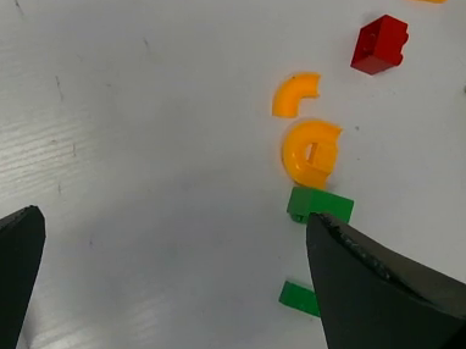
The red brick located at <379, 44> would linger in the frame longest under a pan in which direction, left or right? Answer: right
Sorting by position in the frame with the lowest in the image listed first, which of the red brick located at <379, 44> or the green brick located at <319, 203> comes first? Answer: the green brick
